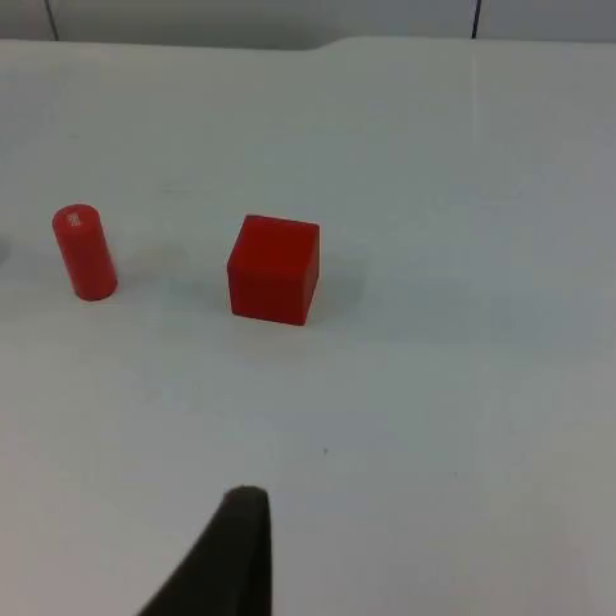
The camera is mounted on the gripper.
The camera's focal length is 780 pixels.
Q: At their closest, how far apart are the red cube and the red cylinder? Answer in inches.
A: 3 inches
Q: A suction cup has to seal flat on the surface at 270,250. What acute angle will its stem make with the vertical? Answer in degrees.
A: 2°
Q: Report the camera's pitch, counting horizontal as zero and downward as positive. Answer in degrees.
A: 48°
